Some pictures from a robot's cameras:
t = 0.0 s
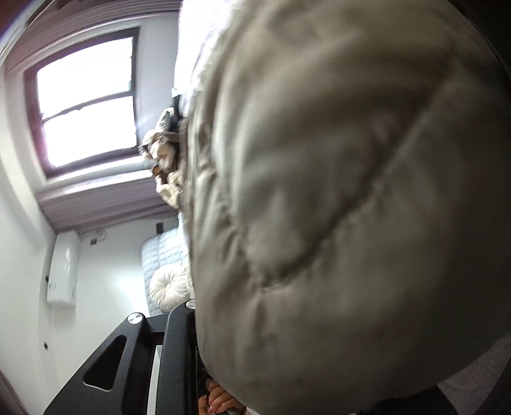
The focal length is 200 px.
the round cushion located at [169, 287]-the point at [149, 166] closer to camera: the round cushion located at [169, 287]
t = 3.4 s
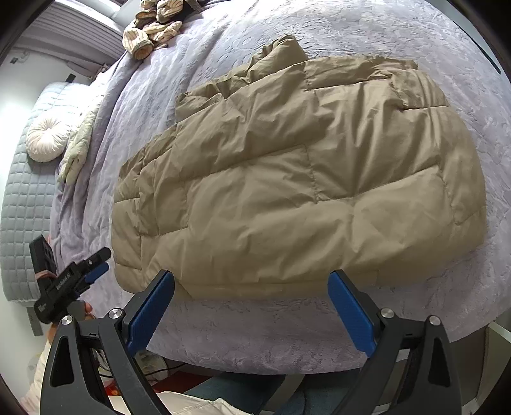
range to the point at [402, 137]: 0.12 meters
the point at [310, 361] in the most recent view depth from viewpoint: 0.19 meters
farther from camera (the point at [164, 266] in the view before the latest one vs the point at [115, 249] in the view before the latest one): the point at [115, 249] in the view before the latest one
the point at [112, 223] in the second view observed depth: 0.30 meters
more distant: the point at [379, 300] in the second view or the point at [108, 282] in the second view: the point at [108, 282] in the second view
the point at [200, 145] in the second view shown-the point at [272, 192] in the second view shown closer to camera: the point at [272, 192] in the second view shown
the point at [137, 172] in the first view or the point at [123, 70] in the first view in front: the point at [123, 70] in the first view
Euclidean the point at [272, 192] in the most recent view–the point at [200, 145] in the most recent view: 0.10 meters
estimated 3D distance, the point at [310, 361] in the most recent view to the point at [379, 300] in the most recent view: 0.11 meters
